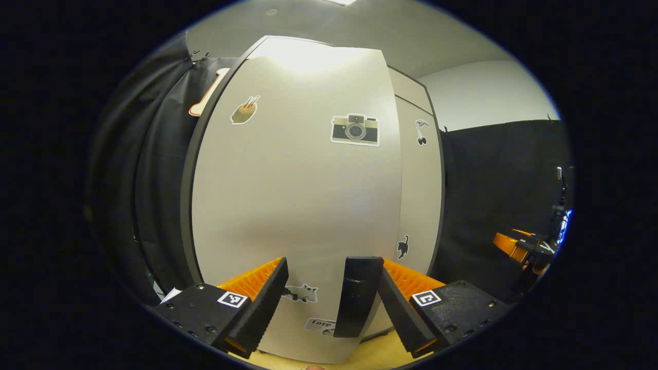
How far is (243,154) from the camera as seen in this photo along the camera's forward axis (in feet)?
0.53

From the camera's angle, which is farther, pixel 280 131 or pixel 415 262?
pixel 415 262

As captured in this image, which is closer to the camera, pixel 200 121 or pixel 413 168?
pixel 200 121

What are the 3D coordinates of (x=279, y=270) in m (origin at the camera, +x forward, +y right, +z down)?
(0.118, -0.041, 0.079)

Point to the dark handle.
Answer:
[359,296]

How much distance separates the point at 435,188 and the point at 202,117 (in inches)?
18.07

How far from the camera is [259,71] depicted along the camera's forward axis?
0.587 feet

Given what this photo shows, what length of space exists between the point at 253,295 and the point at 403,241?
0.930ft

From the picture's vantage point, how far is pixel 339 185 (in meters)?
0.17

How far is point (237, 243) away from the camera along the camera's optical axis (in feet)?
0.48

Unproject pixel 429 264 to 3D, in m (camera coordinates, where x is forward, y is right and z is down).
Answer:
(0.309, 0.250, 0.216)

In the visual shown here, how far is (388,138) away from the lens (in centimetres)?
18.0

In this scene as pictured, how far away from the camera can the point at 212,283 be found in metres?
0.13

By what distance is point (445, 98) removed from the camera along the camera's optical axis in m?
1.39

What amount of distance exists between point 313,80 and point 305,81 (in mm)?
13

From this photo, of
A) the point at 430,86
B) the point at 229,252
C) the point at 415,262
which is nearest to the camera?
the point at 229,252

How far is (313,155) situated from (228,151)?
0.10 m

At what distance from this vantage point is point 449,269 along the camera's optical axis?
1.782ft
